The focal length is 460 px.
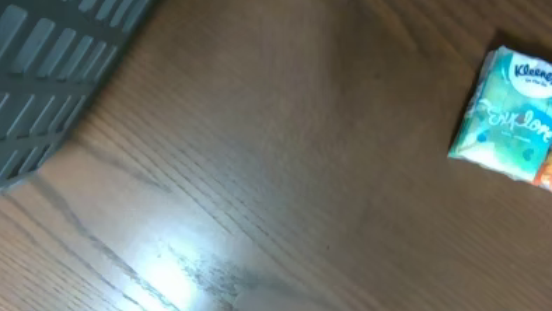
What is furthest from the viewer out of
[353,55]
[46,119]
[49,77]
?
[353,55]

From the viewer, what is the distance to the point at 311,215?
0.33 metres

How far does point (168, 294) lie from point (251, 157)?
12.0 cm

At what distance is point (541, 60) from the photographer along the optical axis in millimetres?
290

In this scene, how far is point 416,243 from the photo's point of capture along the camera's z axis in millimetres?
325

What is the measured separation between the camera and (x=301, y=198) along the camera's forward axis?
326mm

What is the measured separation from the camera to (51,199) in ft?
1.09

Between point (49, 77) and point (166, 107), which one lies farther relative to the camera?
point (166, 107)

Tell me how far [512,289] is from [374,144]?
143 millimetres

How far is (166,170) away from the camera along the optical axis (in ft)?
1.07

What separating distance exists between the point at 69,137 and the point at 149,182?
67 mm

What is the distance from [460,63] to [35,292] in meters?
0.35

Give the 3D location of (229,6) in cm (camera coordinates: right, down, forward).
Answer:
(-3.3, -10.3, 32.1)

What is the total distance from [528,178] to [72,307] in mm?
334

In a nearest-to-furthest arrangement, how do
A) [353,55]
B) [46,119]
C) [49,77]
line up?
1. [49,77]
2. [46,119]
3. [353,55]

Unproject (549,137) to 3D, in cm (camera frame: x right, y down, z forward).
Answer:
(17.0, -1.1, 28.7)

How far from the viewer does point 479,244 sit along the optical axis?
324 mm

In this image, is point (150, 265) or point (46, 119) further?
point (150, 265)

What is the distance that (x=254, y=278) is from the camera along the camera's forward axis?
0.33 metres

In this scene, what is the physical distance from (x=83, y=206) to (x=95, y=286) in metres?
0.06

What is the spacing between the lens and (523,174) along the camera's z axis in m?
0.29

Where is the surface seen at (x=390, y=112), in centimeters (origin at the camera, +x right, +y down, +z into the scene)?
(7.9, -2.9, 32.1)

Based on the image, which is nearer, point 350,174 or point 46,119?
point 46,119
